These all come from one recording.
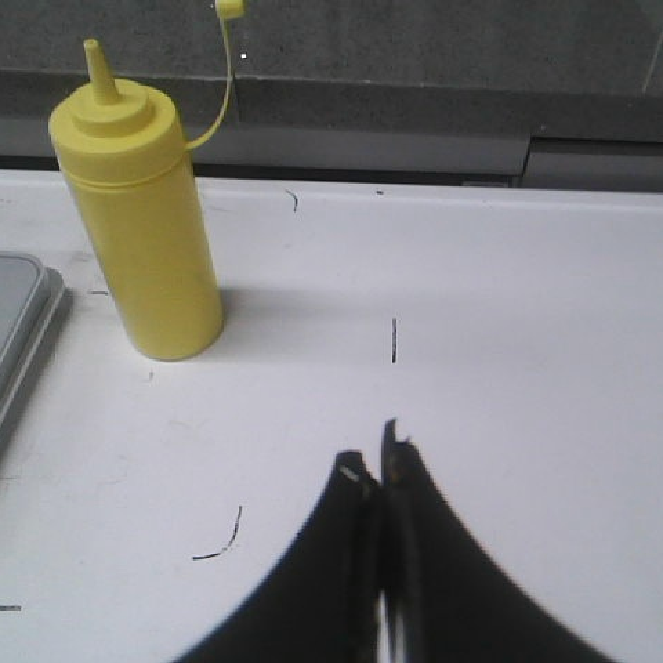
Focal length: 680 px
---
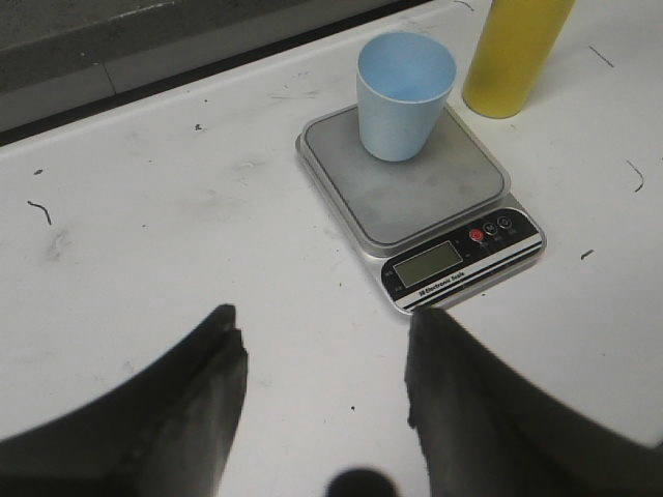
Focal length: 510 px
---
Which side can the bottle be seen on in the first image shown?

left

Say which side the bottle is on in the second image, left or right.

right

